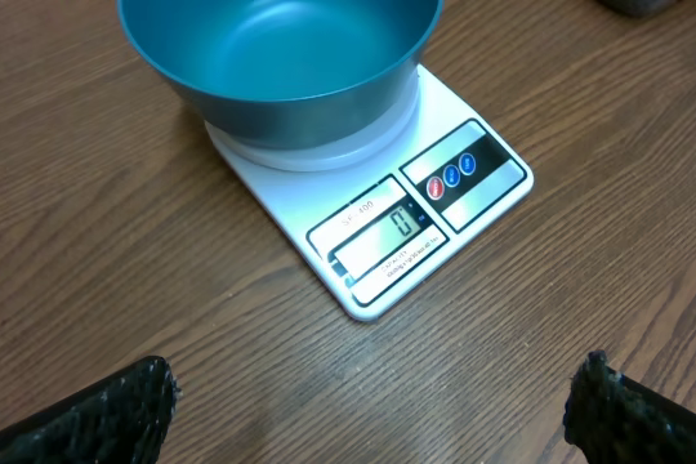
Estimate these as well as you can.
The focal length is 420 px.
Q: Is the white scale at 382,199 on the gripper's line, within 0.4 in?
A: No.
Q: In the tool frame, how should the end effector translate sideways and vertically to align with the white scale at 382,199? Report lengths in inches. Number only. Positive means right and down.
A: (0.1, 0.8)
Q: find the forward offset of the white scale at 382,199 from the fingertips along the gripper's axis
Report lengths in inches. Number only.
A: 6.6
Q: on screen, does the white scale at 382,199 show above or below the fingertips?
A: Above.
